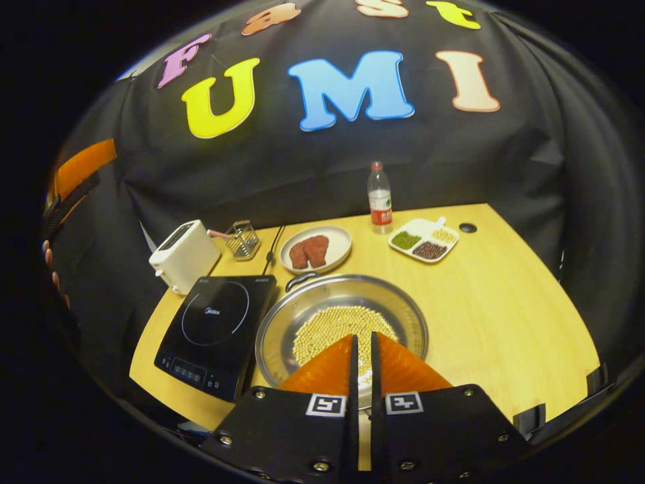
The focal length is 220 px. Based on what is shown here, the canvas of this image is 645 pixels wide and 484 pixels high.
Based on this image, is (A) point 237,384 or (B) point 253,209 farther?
(B) point 253,209

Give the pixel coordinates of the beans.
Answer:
[338,333]

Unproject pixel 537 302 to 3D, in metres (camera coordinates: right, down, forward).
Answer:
(0.414, 0.135, 0.245)

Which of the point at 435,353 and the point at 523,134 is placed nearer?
the point at 435,353

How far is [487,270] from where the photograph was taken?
373 mm

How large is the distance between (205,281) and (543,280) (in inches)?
32.43

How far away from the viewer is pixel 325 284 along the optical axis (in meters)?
0.41

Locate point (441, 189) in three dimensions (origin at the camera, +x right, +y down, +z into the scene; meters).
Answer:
(0.389, -0.203, 0.619)

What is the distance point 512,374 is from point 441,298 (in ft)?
0.76

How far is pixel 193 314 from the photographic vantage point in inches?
15.98

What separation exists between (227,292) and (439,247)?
0.53m

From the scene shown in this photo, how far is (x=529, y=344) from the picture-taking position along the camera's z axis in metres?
0.19

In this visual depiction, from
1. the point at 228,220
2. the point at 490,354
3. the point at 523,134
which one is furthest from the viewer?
the point at 228,220

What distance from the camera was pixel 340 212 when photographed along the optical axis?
74.5 cm

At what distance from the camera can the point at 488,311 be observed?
29.3 cm

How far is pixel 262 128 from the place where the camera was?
59.8 centimetres

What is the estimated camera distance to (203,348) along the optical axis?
322 millimetres

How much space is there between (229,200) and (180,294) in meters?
0.41
